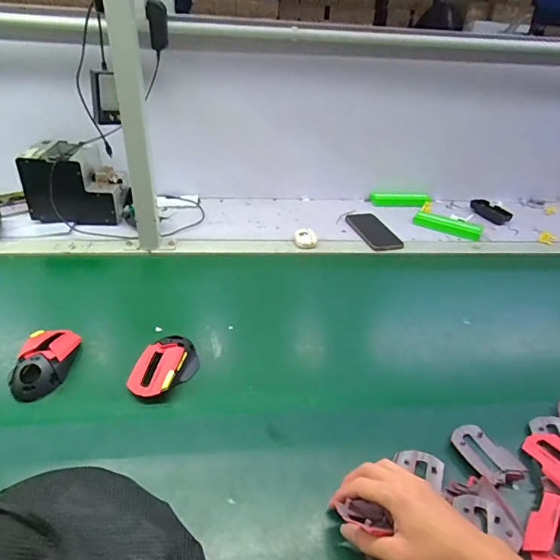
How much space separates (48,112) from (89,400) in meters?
0.764

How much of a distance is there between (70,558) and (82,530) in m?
0.028

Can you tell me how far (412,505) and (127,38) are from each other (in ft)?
2.376

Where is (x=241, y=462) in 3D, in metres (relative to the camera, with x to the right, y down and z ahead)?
(-0.045, 0.211, 0.490)

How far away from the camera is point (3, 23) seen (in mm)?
821

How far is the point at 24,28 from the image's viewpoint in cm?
82.9

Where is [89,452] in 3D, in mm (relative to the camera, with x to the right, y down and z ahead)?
(-216, 196, 480)

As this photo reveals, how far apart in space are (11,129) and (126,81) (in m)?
0.559

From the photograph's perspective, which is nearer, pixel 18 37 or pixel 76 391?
pixel 76 391

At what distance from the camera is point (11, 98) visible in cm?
97.1

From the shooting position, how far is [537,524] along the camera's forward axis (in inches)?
17.21

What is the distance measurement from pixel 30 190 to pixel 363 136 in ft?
2.745

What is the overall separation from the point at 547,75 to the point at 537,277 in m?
0.447

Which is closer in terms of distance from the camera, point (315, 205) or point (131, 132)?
point (131, 132)

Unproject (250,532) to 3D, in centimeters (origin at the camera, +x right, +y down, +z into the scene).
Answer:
(-3.0, 25.7, 43.0)

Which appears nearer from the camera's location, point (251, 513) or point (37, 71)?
point (251, 513)

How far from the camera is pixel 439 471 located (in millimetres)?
480

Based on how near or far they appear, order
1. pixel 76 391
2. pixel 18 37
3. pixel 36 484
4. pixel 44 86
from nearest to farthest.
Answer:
1. pixel 36 484
2. pixel 76 391
3. pixel 18 37
4. pixel 44 86

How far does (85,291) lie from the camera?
2.685ft

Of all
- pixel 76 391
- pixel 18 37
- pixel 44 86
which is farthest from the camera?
pixel 44 86

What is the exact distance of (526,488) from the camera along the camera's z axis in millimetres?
486

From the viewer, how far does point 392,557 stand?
376 millimetres

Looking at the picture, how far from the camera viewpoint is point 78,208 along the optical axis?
87.7 cm
